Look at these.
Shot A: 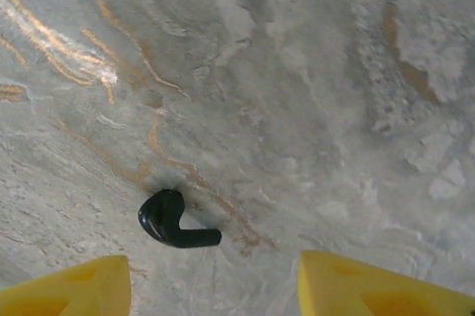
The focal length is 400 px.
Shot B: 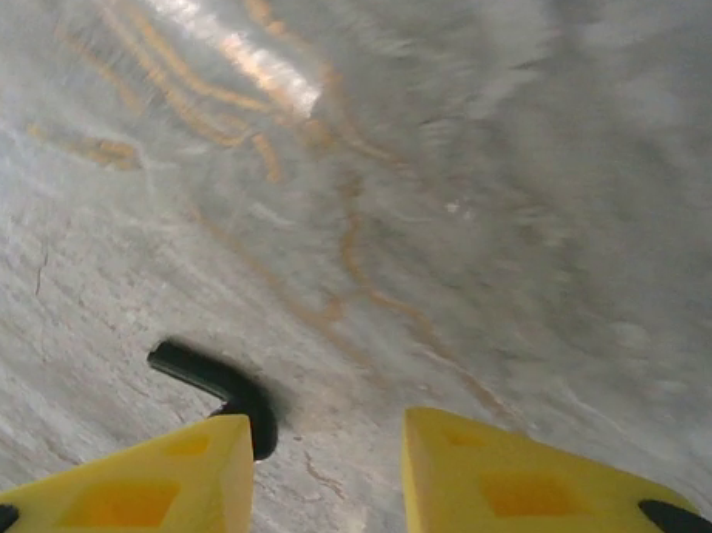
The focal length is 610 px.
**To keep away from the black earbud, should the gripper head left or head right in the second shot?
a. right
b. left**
a

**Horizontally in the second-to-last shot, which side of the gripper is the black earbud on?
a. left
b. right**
a

